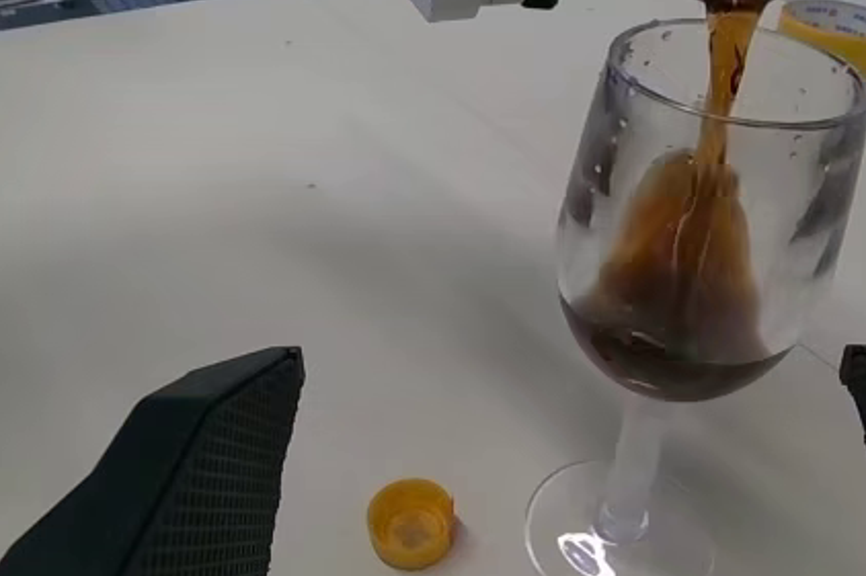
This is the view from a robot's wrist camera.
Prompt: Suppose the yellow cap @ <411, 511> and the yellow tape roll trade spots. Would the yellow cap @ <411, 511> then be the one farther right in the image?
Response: yes

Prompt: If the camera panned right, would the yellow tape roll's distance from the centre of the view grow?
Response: no

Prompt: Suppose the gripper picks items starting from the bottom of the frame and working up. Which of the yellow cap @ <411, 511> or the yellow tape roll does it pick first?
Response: the yellow cap

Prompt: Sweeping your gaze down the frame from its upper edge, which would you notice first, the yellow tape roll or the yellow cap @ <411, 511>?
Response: the yellow tape roll

